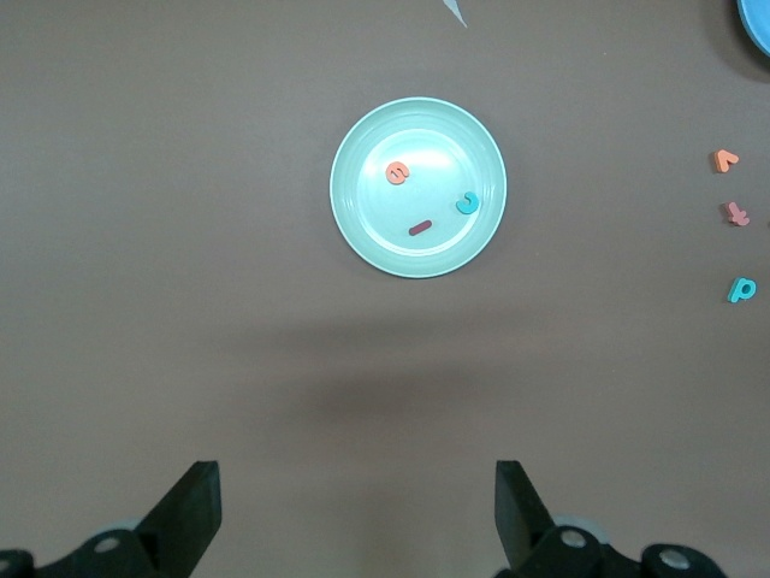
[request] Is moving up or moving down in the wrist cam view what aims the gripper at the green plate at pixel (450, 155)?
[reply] up
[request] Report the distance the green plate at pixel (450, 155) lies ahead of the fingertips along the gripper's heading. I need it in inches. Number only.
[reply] 15.3
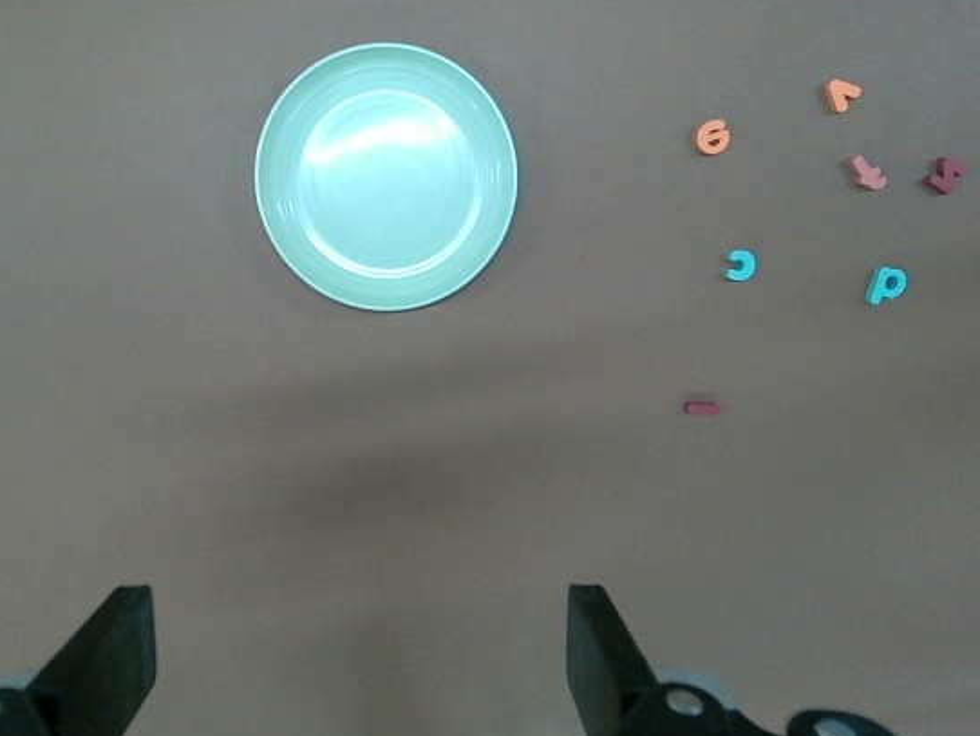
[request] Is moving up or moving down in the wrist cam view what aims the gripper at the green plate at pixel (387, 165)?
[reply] up
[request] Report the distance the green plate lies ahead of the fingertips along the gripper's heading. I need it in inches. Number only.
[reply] 15.6
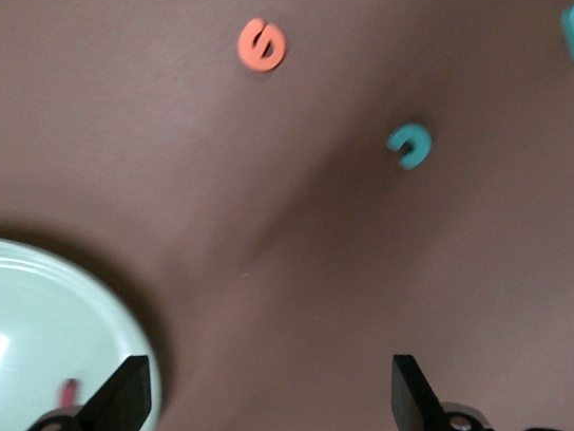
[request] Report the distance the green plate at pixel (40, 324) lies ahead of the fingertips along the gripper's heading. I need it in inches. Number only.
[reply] 3.6
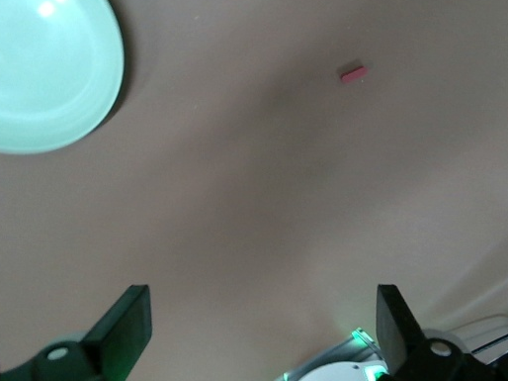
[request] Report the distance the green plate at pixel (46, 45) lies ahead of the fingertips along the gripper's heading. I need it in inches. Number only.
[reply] 7.5
